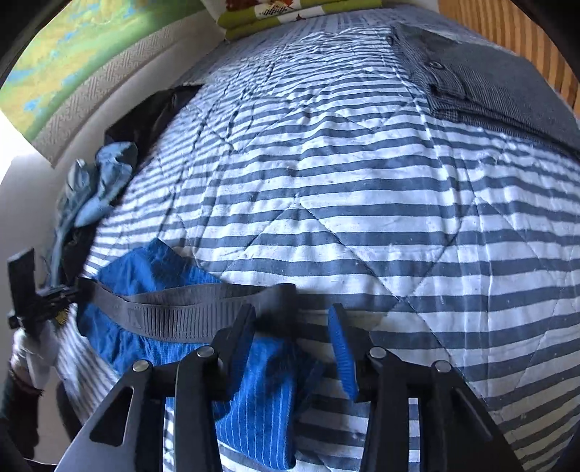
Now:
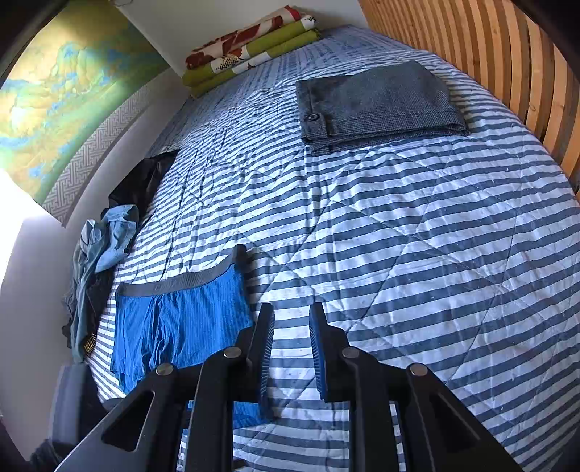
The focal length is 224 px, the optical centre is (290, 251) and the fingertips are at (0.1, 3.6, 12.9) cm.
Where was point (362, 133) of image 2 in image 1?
[505, 115]
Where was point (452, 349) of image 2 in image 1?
out of view
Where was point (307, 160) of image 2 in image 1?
[427, 119]
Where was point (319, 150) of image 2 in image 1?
[445, 112]
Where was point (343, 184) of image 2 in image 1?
[494, 178]
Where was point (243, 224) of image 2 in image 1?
[309, 194]
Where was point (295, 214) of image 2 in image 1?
[419, 202]
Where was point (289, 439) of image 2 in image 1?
out of view
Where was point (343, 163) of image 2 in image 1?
[480, 143]
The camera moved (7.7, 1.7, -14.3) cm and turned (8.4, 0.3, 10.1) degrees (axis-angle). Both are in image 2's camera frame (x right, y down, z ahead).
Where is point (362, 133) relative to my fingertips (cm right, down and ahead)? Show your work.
Same point in image 1: (505, 115)
Lens distortion: too large to triangulate
Depth ≈ 26.7 cm
Right of the camera ≈ 10.0 cm
Down from the camera ≈ -16.2 cm
From the fingertips = (right, down, depth) - fingertips = (10.0, -16.2, 26.7) - (0.1, 3.6, 12.9) = (9.9, -19.8, 13.8) cm
Between the fingers? no
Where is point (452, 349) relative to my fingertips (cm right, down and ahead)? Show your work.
Same point in image 1: out of view, so can't triangulate
Depth ≈ 14.0 cm
Right of the camera ≈ 13.8 cm
Down from the camera ≈ 8.4 cm
From the fingertips = (right, down, depth) - fingertips = (13.8, 8.4, 14.0) - (0.1, 3.6, 12.9) = (13.7, 4.8, 1.1) cm
Between the fingers? no
